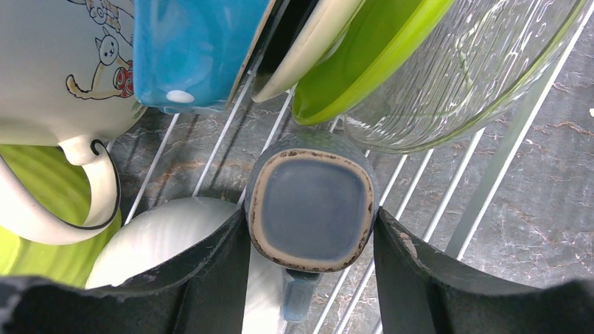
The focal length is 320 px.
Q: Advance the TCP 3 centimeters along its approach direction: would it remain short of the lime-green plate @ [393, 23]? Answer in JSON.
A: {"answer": false}
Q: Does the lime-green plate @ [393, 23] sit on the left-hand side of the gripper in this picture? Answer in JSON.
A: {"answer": false}
